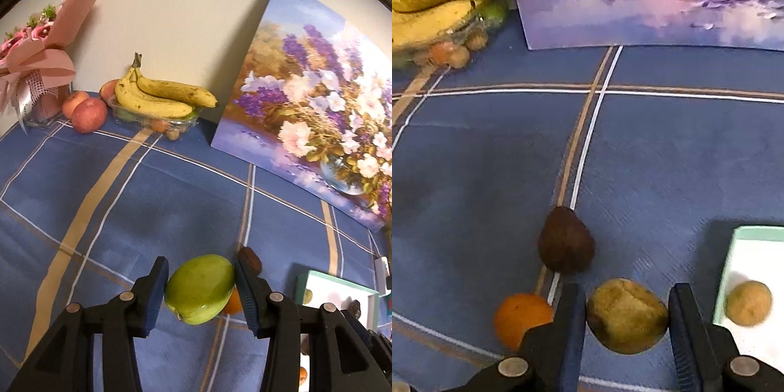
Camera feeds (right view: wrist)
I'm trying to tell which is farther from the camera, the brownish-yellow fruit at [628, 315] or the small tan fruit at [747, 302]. small tan fruit
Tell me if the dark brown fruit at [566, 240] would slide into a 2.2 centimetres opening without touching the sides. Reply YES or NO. NO
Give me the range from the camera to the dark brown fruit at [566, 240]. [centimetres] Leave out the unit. 22.3
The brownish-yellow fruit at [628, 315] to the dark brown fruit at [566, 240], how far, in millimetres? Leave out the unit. 117
